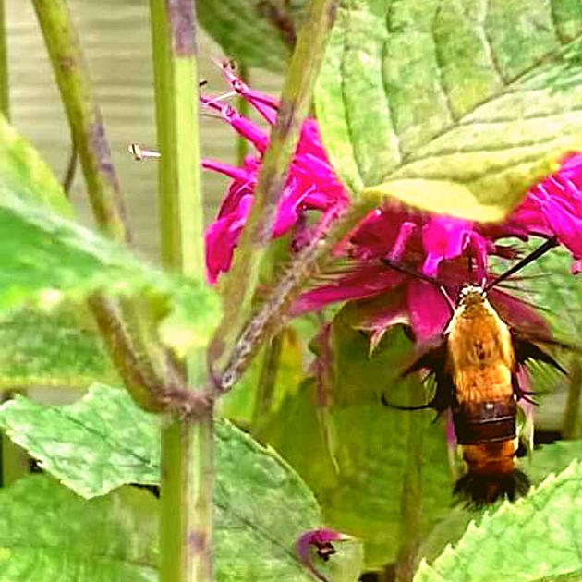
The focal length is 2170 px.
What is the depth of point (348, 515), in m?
0.430
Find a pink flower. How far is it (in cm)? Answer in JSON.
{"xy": [431, 236], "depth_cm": 35.1}
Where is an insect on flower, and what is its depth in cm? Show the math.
Pixel: (482, 388)
Endpoints: (482, 284), (484, 504)
Apparent size = √((484 - 482)² + (504 - 284)²) = 220 px
Physical size ≈ 3.7 cm
Distance from the camera = focal length · physical size / apparent size = 2170 · 3.7 / 220 = 36.5 cm
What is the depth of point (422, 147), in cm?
27.5
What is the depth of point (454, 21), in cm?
28.1
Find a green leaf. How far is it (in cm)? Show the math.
Pixel: (360, 466)
Endpoints: (284, 403), (432, 523)
Apparent size = √((432 - 284)² + (523 - 403)²) = 191 px
Physical size ≈ 3.7 cm
Distance from the camera = focal length · physical size / apparent size = 2170 · 3.7 / 191 = 42.0 cm
